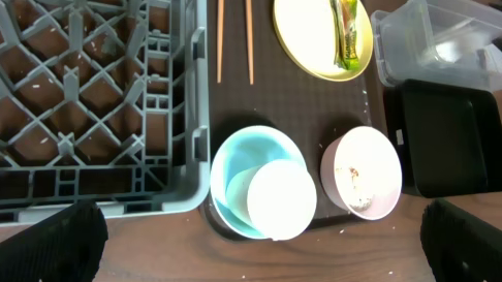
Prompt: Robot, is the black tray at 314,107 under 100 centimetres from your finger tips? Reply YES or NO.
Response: YES.

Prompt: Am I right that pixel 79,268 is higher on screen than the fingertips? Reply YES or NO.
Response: NO.

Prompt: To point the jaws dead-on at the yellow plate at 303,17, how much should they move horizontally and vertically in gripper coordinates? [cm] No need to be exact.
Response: Right by 7 centimetres / down by 4 centimetres.

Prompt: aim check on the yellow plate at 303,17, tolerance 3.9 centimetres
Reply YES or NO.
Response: NO.

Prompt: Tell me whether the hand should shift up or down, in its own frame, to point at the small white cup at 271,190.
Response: Down.

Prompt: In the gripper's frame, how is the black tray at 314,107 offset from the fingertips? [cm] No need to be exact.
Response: Right by 8 centimetres / down by 15 centimetres / forward by 36 centimetres.

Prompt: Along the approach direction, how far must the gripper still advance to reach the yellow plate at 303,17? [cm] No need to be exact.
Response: 44 centimetres.

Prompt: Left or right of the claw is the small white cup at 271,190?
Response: Right.

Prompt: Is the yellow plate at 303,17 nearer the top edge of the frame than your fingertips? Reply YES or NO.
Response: YES.

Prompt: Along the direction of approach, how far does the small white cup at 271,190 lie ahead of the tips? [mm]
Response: 181 millimetres.

